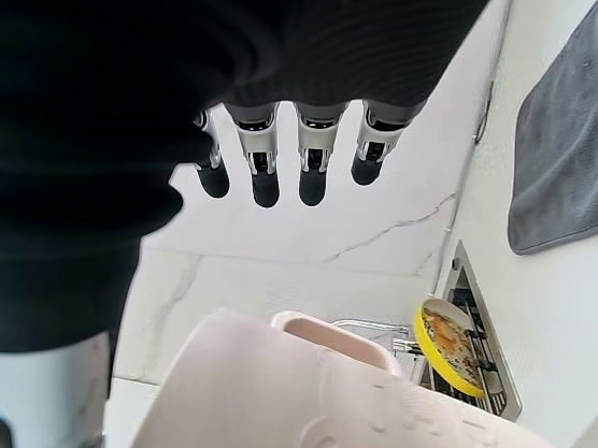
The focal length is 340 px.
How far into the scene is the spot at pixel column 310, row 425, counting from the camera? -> 7.2cm
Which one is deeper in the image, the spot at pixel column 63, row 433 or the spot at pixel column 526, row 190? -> the spot at pixel column 526, row 190
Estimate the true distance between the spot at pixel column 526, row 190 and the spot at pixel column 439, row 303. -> 29.2cm
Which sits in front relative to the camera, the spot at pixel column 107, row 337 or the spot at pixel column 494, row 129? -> the spot at pixel column 107, row 337
